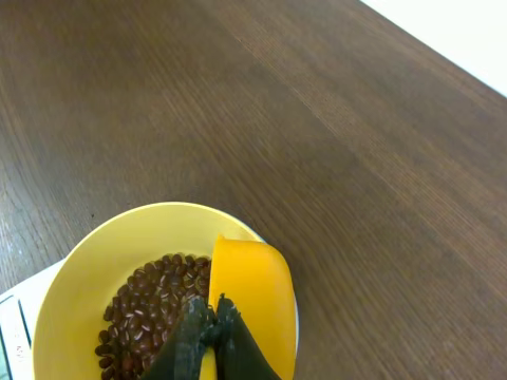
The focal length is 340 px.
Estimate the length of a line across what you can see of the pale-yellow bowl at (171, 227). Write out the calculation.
Actual size ≈ 10.6 cm
Opposite edges: (33, 357), (209, 208)
Size in the image = √((209 - 33)² + (357 - 208)²) = 231 px
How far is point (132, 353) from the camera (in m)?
0.183
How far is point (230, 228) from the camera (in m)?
0.175
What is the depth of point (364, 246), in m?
0.247
